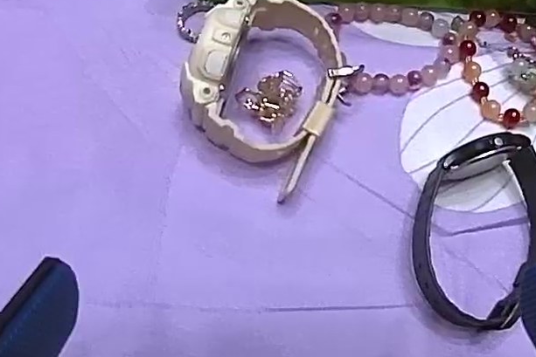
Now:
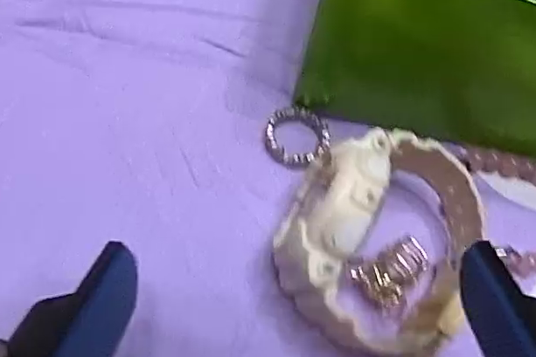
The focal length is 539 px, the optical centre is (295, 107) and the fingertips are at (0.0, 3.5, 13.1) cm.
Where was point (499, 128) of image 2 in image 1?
out of view
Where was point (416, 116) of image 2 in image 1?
out of view
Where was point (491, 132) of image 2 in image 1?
out of view
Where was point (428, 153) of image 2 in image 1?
[283, 6]
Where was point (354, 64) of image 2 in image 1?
out of view
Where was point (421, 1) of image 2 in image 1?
out of view
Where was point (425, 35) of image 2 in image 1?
out of view
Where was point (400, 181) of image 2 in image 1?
[279, 36]
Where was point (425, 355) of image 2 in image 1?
[300, 151]
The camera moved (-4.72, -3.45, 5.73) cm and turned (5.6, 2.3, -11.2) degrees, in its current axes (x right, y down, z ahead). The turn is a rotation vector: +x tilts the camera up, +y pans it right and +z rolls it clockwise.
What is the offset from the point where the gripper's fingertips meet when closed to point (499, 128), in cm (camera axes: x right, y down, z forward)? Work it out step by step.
Match in image 1: out of view, so can't triangulate
Depth ~ 18.3 cm
Right of the camera ~ 7.3 cm
Down from the camera ~ 0.8 cm
From the fingertips = (right, down, depth) - fingertips = (7.3, 0.8, 18.3) - (0.0, 3.5, 13.1) = (7.3, -2.7, 5.2) cm
Would the fingertips close on that exact spot? no
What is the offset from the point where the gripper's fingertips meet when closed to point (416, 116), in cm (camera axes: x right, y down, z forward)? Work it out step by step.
Match in image 1: out of view, so can't triangulate
Depth ~ 18.6 cm
Right of the camera = (x - centre x) * depth / focal length = (416 - 295) * 18.6 / 539 = 4.2 cm
Down from the camera = (y - centre y) * depth / focal length = (116 - 107) * 18.6 / 539 = 0.3 cm
From the fingertips = (right, down, depth) - fingertips = (4.2, 0.3, 18.6) - (0.0, 3.5, 13.1) = (4.2, -3.2, 5.5) cm
Would the fingertips close on that exact spot? no
